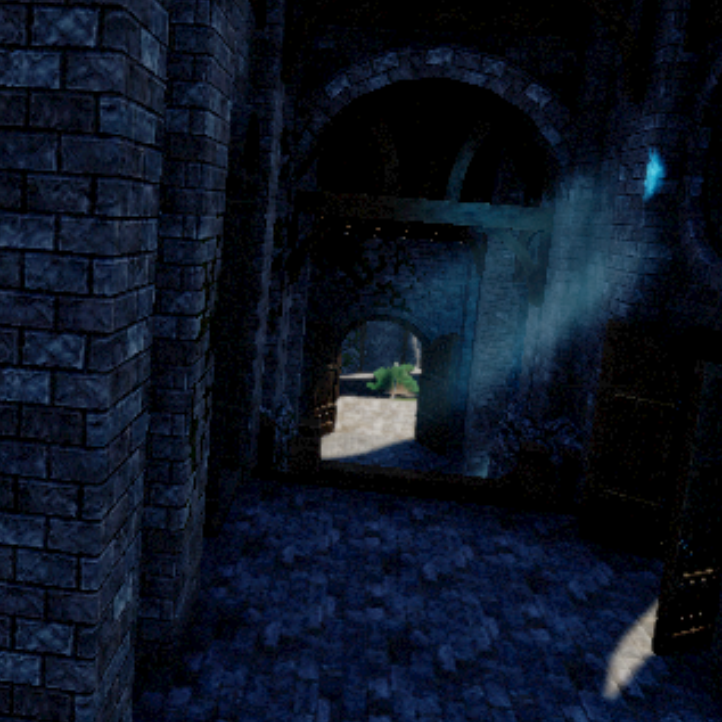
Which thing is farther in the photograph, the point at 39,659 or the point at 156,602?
the point at 156,602

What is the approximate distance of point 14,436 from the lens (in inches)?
135

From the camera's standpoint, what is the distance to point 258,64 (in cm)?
846

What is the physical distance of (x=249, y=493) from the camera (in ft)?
31.0

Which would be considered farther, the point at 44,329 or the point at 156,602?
the point at 156,602

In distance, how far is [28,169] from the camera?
3.17 m

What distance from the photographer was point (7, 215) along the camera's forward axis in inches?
126

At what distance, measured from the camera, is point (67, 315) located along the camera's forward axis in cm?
331

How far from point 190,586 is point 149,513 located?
39.5 inches

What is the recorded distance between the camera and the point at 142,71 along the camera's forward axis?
134 inches

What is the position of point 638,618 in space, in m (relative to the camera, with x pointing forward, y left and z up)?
(7.68, -2.62, -2.45)

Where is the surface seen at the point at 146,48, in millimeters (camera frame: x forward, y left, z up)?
(3433, 1080, 1567)

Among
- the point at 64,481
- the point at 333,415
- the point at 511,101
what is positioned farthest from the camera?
the point at 333,415

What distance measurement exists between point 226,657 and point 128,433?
3024 mm

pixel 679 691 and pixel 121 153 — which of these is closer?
pixel 121 153

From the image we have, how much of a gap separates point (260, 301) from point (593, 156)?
5936 millimetres

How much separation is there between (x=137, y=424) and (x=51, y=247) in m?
1.20

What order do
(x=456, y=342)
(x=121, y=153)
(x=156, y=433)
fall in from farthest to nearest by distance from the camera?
(x=456, y=342) > (x=156, y=433) > (x=121, y=153)

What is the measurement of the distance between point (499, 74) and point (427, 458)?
11.9 metres

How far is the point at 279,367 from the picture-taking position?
41.7 ft

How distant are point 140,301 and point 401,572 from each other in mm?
5074

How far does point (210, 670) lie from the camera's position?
233 inches

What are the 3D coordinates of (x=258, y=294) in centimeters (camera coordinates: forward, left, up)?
(905, 134, 86)
